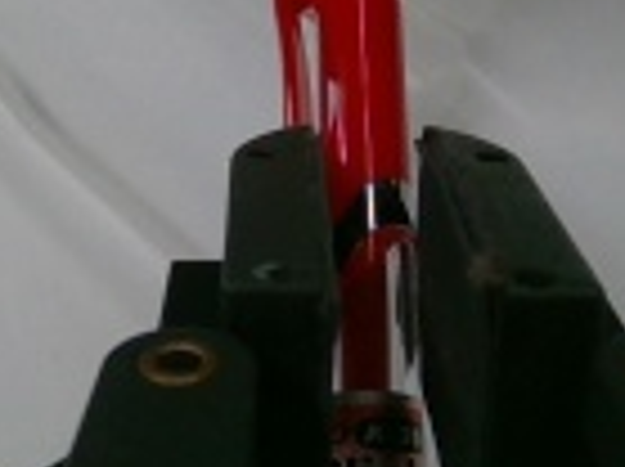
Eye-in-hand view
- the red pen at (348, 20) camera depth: 10 centimeters
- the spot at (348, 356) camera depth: 9 centimeters
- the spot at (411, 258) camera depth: 10 centimeters
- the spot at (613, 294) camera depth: 19 centimeters
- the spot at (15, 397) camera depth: 19 centimeters
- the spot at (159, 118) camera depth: 22 centimeters
